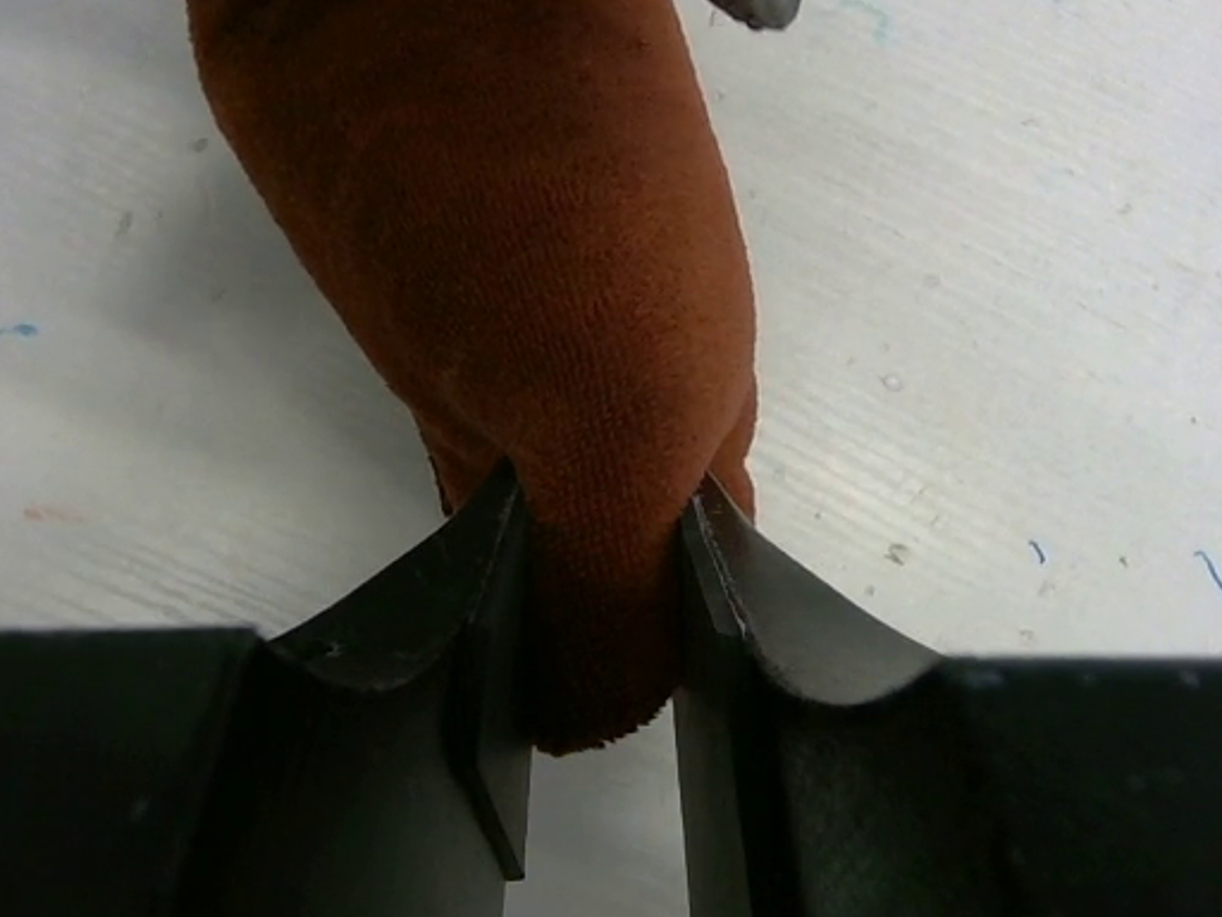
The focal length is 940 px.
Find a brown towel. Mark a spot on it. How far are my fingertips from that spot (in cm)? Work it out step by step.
Where the fingertips would meet: at (604, 479), depth ≈ 14.9 cm
Brown towel: at (447, 77), depth ≈ 13.6 cm
Ahead = object depth − fingertip depth = 13.6 − 14.9 = -1.3 cm
Right of the fingertips ≈ -2.3 cm
Down from the fingertips ≈ -6.0 cm
Straight-line distance = √(ahead² + right² + down²) = √((-1.3)² + (-2.3)² + (-6.0)²) = 6.6 cm
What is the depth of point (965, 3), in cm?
22.1
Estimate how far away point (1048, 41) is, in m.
0.222
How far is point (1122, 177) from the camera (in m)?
0.217
